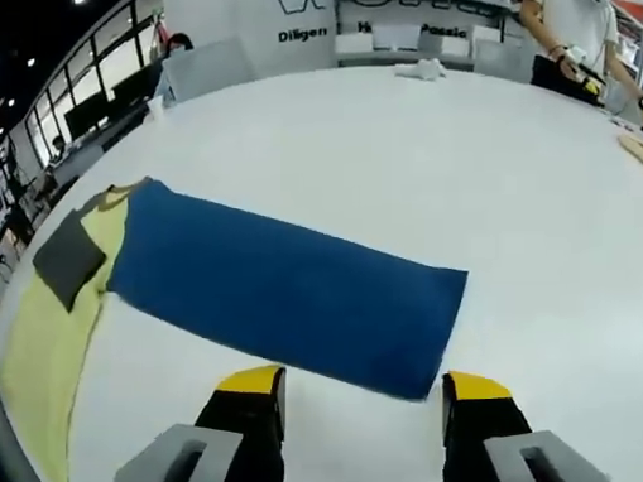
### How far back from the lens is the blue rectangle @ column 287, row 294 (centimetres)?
17.1 cm.

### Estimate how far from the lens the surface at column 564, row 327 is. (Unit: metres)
0.112 m.

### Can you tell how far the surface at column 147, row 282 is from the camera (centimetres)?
20.0 cm.

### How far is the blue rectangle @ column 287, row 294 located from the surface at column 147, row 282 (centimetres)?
13.8 cm.

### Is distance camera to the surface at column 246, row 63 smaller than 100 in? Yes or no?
Yes.

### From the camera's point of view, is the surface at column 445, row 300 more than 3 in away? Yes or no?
Yes.

